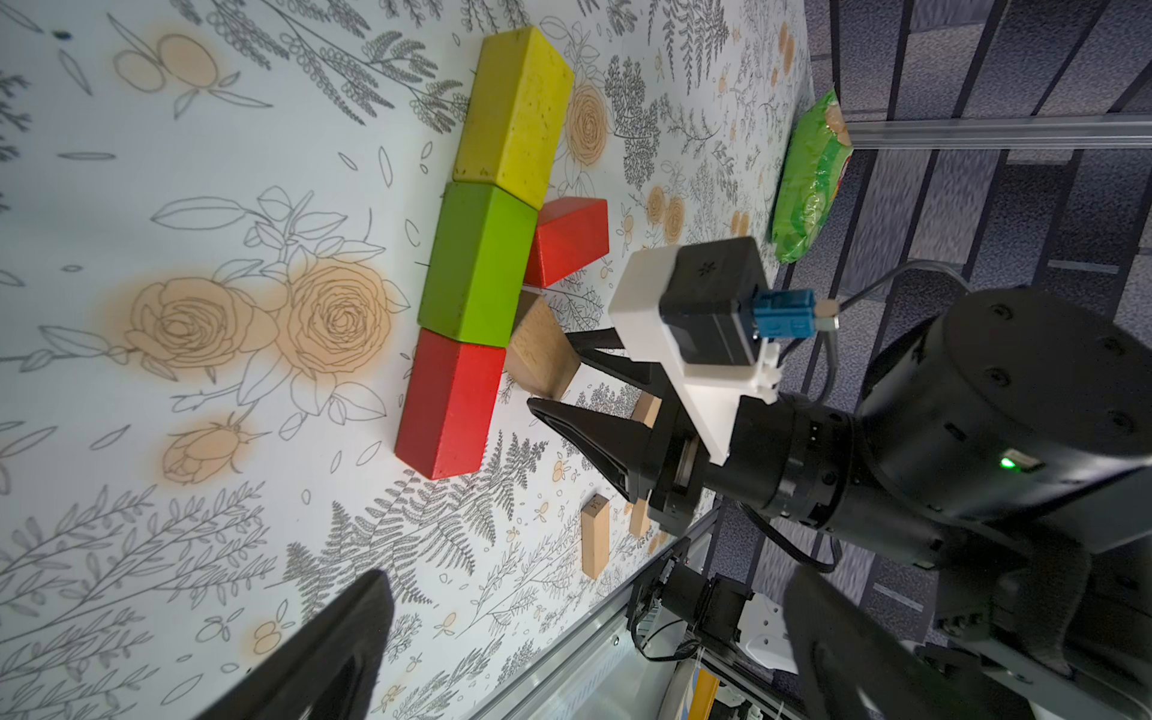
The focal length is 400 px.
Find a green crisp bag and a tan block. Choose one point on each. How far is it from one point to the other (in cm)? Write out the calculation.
Green crisp bag: pixel (822, 146), depth ≈ 55.8 cm
Tan block: pixel (542, 363), depth ≈ 21.3 cm
Offset in the image plane ≈ 44.8 cm
Depth offset = 55.8 − 21.3 = 34.5 cm
Straight-line distance = √(offset in the image plane² + depth offset²) = √(44.8² + 34.5²) = 56.5 cm
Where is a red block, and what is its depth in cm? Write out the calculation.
Pixel: (450, 401)
Edge pixels: (432, 478), (462, 343)
Apparent size = √((462 − 432)² + (478 − 343)²) = 138 px
Actual size ≈ 5.6 cm
Depth = focal length × actual size ÷ apparent size = 400 × 5.6 ÷ 138 = 16.2 cm
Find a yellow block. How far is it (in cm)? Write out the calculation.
Pixel: (513, 123)
Edge pixels: (470, 102), (562, 124)
Apparent size = √((562 − 470)² + (124 − 102)²) = 95 px
Actual size ≈ 4.0 cm
Depth = focal length × actual size ÷ apparent size = 400 × 4.0 ÷ 95 = 16.8 cm
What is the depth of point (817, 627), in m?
0.09
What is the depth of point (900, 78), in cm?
63.7
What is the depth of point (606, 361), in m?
0.24
